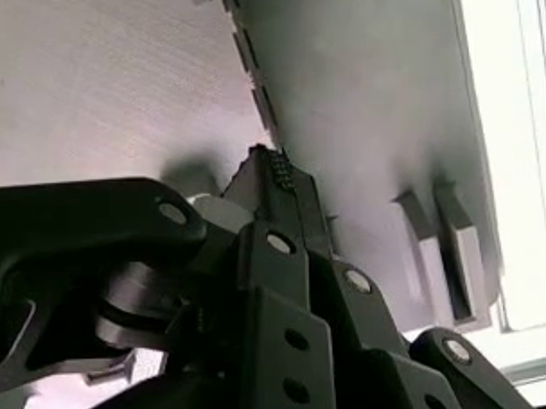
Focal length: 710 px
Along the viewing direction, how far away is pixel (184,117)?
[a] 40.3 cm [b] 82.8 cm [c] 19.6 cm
c
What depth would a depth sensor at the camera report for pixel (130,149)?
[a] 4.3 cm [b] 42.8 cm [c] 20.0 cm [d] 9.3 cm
c
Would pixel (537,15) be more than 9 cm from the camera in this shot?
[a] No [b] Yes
b
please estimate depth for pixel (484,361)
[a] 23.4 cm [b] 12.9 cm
b
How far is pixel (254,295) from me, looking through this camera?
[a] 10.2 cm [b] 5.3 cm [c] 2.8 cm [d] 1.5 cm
a
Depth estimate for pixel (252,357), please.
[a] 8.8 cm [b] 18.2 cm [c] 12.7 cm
a
